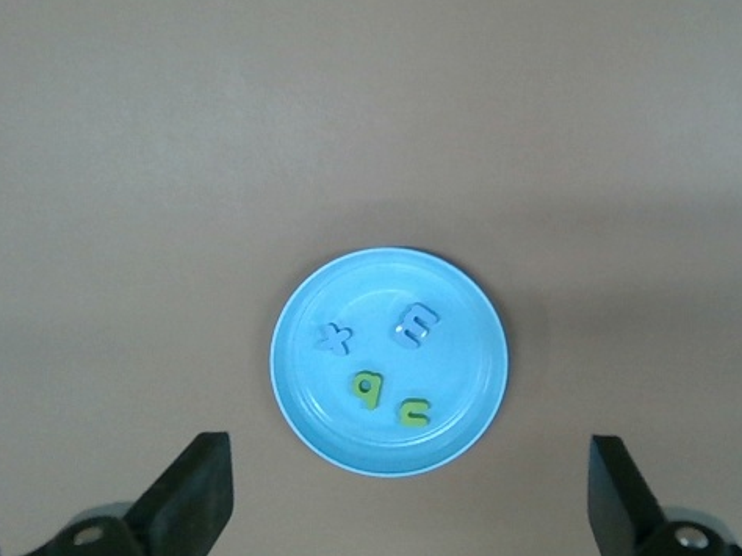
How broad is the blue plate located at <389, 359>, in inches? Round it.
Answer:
8 in
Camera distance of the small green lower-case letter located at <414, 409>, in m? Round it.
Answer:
0.53 m
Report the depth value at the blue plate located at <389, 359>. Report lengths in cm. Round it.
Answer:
53 cm
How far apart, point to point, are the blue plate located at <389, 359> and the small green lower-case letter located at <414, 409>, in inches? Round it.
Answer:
2 in
